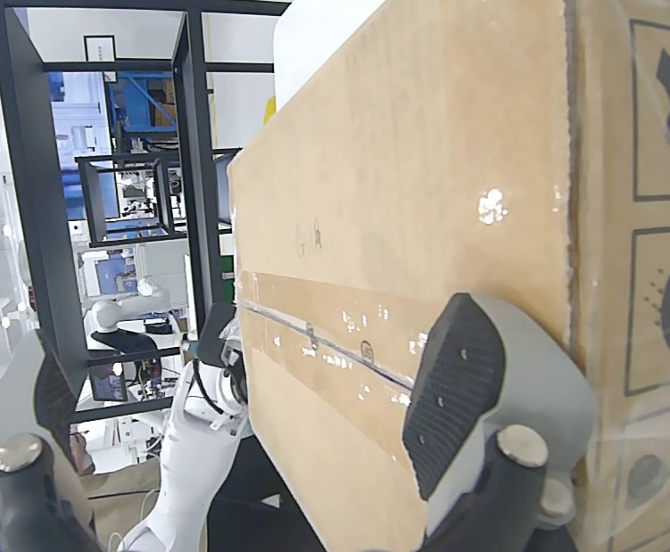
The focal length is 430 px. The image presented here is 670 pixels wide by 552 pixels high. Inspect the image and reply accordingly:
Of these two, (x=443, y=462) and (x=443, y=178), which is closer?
(x=443, y=462)

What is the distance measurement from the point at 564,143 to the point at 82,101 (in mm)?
3932

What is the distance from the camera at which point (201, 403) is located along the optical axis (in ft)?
1.82

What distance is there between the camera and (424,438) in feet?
0.30

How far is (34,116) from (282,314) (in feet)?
2.68

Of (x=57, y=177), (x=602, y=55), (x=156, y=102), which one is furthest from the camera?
(x=156, y=102)

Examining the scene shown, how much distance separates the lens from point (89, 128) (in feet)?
10.66

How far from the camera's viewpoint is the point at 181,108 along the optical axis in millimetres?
1047

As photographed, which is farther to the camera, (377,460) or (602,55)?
(377,460)

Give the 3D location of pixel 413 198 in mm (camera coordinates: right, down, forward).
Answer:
(22, -21, 130)

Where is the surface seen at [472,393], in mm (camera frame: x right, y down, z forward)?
(26, 24, 86)

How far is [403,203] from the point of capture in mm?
135

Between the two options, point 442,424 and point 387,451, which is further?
point 387,451

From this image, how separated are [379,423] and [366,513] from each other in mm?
50

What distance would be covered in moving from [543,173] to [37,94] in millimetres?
1017

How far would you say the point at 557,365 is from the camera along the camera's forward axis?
0.09 metres

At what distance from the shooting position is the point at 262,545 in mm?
878

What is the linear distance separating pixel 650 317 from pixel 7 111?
891 mm

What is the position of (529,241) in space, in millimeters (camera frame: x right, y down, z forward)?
(40, -6, 96)

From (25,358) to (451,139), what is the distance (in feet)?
0.38

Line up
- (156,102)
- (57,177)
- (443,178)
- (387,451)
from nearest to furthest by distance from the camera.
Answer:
(443,178) → (387,451) → (57,177) → (156,102)

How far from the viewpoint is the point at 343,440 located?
0.20 metres

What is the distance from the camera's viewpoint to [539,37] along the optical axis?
3.43 inches
